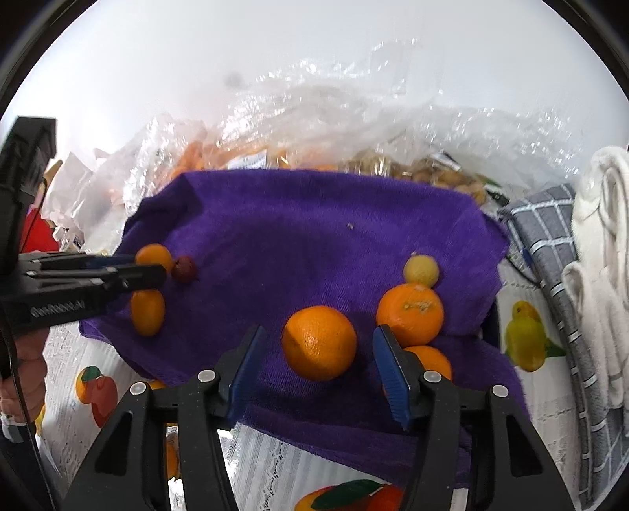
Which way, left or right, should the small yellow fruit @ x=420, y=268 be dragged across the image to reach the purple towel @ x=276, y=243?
left
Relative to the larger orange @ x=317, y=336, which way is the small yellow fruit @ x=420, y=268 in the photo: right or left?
right
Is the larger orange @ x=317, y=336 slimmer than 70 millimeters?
yes
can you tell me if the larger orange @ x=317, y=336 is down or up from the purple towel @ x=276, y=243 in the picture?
down
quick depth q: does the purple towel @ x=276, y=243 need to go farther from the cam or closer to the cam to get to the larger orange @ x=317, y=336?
closer
